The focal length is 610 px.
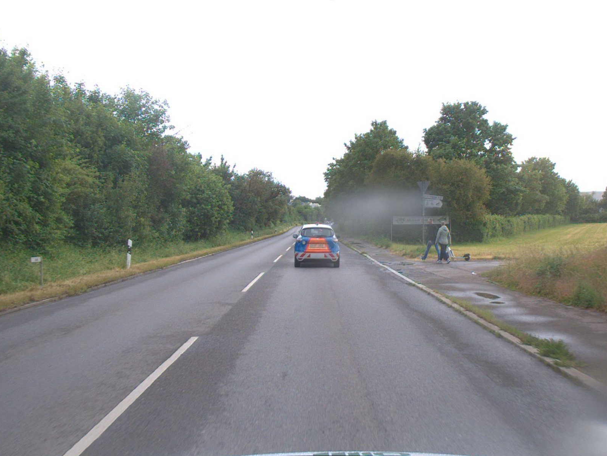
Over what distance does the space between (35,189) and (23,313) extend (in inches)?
474

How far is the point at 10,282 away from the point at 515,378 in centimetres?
1595

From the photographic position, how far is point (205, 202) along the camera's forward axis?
1885 inches

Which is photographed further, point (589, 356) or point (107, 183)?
point (107, 183)

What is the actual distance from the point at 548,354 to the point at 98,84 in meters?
38.2

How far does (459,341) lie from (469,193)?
43.5 meters

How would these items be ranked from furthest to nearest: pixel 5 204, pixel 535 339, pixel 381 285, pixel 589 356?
pixel 5 204, pixel 381 285, pixel 535 339, pixel 589 356

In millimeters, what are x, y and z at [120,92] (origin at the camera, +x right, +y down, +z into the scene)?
(-12059, -8532, 41031)

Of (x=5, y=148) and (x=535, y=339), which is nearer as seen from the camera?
(x=535, y=339)

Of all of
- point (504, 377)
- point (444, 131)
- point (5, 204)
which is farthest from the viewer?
point (444, 131)

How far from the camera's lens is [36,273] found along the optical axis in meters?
18.3

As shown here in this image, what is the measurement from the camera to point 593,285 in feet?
35.8

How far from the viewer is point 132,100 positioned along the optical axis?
1612 inches

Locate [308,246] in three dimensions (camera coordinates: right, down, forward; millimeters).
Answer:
(170, 646, 21928)

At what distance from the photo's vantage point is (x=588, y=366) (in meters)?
6.46

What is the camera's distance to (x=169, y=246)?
37.7 m

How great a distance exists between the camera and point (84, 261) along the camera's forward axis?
23.4m

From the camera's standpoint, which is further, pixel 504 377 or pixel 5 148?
pixel 5 148

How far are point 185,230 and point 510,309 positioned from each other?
3622 centimetres

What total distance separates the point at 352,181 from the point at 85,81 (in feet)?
138

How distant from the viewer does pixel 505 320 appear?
9427 millimetres

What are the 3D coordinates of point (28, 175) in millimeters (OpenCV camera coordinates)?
(-9676, -1768, 21997)

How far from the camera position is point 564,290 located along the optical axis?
11.9 m
